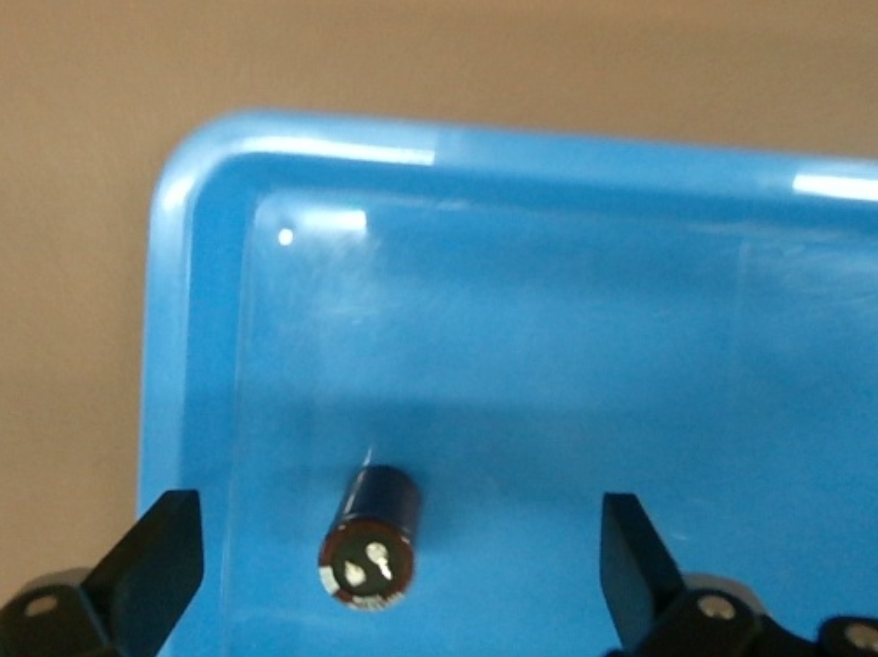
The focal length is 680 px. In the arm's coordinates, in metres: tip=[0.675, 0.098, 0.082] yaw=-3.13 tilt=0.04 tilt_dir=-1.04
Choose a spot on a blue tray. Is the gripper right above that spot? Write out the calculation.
Blue tray: pixel (540, 323)
Spot straight below the gripper: (421, 432)
Gap right in the image ≈ 0.044 m
Gap up in the image ≈ 0.039 m
Image right, in the arm's axes = (cos(yaw), sin(yaw)) = (cos(-3.13), sin(-3.13)) = (-1.000, -0.012)
Image up, in the arm's axes = (-sin(yaw), cos(yaw)) = (0.012, -1.000)
Move = gap right * image right + gap up * image up = 0.044 * (-1.000, -0.012) + 0.039 * (0.012, -1.000) = (-0.044, -0.040) m
Target = tip + move = (0.675, 0.098) + (-0.044, -0.040) = (0.631, 0.058) m
Distance to move = sqrt((-0.044)^2 + (-0.040)^2) = 0.059 m
Lined up (within 0.02 m)? 0.059 >= 0.02, so no
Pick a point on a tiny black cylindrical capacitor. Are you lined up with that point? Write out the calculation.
Tiny black cylindrical capacitor: pixel (365, 563)
Spot straight below the gripper: (421, 432)
Gap right in the image ≈ -0.014 m
Gap up in the image ≈ -0.025 m
Image right, in the arm's axes = (cos(yaw), sin(yaw)) = (cos(-3.13), sin(-3.13)) = (-1.000, -0.012)
Image up, in the arm's axes = (-sin(yaw), cos(yaw)) = (0.012, -1.000)
Move = gap right * image right + gap up * image up = -0.014 * (-1.000, -0.012) + (-0.025) * (0.012, -1.000) = (0.014, 0.025) m
Target = tip + move = (0.675, 0.098) + (0.014, 0.025) = (0.689, 0.123) m
Distance to move = sqrt(0.014^2 + 0.025^2) = 0.029 m
Lined up (within 0.02 m)? 0.029 >= 0.02, so no
